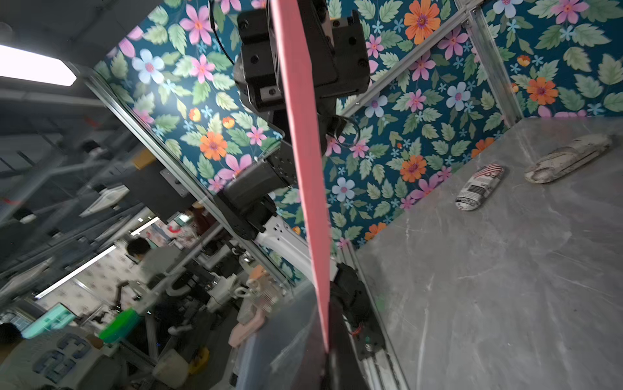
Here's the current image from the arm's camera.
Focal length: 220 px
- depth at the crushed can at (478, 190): 23.2 in
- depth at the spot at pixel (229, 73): 26.9 in
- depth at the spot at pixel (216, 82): 27.0 in
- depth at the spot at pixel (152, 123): 27.3 in
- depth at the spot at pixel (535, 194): 20.1 in
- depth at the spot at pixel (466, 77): 29.8 in
